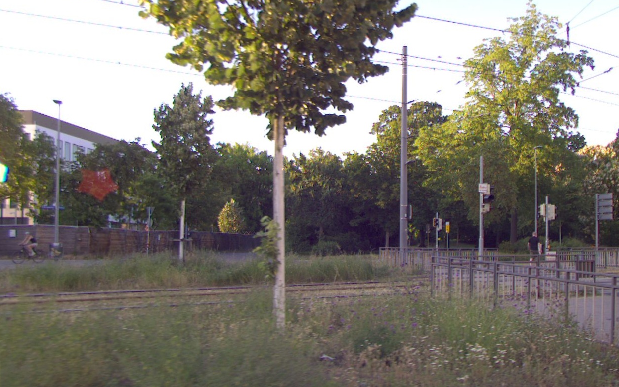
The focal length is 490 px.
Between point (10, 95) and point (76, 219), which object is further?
point (10, 95)

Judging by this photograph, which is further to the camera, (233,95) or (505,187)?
(505,187)

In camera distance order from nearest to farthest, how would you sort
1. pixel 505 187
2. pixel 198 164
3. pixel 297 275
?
1. pixel 297 275
2. pixel 198 164
3. pixel 505 187

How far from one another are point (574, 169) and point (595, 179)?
207cm

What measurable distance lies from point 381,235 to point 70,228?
1099 inches

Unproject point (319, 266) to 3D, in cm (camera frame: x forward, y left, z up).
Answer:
(1598, -34, -230)

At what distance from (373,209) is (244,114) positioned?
39674 mm

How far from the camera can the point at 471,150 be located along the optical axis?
42540 mm

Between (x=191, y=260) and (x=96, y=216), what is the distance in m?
22.4

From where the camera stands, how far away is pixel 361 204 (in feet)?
143

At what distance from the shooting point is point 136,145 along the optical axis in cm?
3694

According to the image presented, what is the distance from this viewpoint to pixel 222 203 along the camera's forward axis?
232 ft

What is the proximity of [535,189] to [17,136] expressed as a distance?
55115 mm

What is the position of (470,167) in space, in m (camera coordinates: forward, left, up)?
(38.60, -13.00, 2.03)

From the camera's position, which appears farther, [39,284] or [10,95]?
[10,95]

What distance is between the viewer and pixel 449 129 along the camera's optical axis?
42836 mm

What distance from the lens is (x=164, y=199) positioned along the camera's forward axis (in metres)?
46.7

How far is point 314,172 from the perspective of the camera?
4518cm

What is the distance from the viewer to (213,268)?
15.7 meters

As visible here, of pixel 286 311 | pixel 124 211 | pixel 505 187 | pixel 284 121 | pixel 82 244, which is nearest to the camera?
pixel 284 121

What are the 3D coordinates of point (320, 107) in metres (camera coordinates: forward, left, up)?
(6.41, -0.15, 1.06)

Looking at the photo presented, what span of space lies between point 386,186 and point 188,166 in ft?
92.7

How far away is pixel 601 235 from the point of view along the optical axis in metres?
43.5
